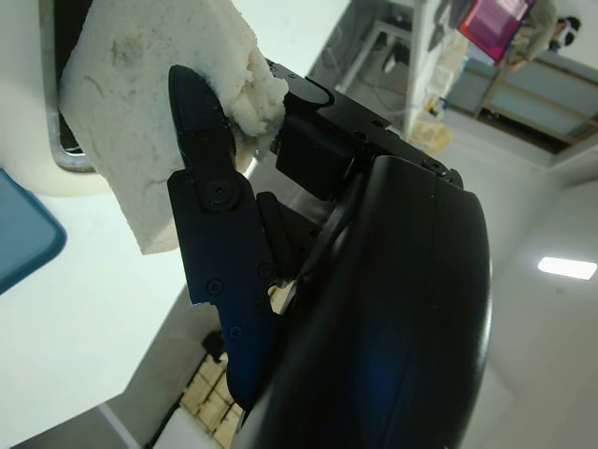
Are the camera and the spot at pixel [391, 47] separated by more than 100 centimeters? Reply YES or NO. YES
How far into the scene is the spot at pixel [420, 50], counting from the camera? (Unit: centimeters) Approximately 110.0 centimeters
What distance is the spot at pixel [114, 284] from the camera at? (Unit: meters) Approximately 0.476 meters
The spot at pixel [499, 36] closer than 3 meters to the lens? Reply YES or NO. YES
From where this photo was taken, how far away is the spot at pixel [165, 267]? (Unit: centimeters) Approximately 57.2 centimeters
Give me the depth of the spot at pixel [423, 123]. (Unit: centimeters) Approximately 184.3 centimeters
